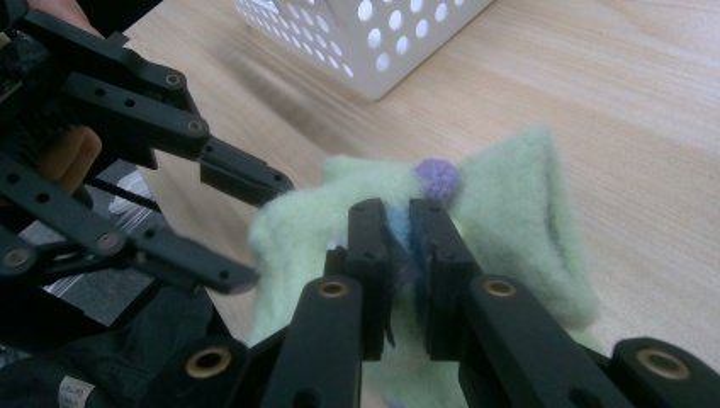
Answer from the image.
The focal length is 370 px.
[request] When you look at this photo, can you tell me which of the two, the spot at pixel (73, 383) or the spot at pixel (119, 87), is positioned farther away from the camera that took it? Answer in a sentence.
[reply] That would be the spot at pixel (73, 383).
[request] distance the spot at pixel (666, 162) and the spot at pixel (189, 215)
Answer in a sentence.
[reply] My estimate is 24.3 cm.
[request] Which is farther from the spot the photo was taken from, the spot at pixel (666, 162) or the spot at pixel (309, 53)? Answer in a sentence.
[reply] The spot at pixel (309, 53) is the farther one.
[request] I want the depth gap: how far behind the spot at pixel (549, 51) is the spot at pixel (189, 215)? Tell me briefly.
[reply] Around 3.5 cm deeper.
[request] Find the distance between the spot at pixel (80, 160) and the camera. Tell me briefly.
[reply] Approximately 15.6 cm.
